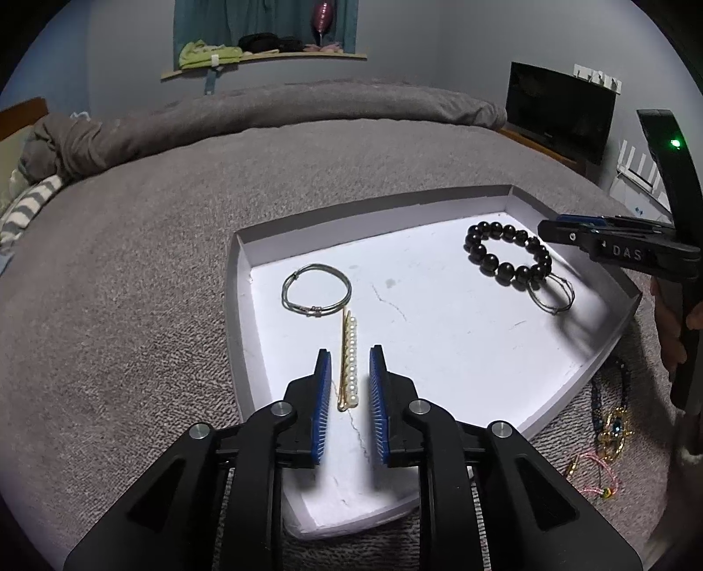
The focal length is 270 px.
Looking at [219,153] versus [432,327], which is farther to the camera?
[219,153]

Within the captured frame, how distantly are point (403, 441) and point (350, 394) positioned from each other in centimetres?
6.2

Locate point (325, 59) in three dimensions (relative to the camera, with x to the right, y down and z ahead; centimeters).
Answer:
(-20.6, -179.2, 153.0)

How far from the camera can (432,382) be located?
13.3cm

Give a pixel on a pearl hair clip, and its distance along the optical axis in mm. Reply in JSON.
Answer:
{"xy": [350, 365], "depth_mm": 138}

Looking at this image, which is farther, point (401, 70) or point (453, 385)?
point (401, 70)

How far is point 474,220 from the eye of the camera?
250mm

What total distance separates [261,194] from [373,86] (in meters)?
0.67

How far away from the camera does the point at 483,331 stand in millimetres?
156

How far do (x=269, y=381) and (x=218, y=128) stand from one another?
26.74 inches

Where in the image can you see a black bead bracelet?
(509,254)

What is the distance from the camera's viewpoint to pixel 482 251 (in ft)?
0.65

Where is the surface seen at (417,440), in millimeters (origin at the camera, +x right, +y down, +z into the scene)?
(18, 42, 66)

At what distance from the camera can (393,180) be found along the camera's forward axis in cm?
32.5

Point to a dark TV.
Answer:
[557,113]

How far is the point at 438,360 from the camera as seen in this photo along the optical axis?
0.14m

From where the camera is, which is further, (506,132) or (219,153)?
(506,132)

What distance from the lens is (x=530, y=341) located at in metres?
0.15

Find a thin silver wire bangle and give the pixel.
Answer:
[316,292]

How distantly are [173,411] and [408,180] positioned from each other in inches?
13.57

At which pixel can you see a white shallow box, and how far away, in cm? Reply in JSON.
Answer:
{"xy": [240, 280], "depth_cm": 16.4}

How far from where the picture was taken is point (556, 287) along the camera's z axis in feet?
0.60
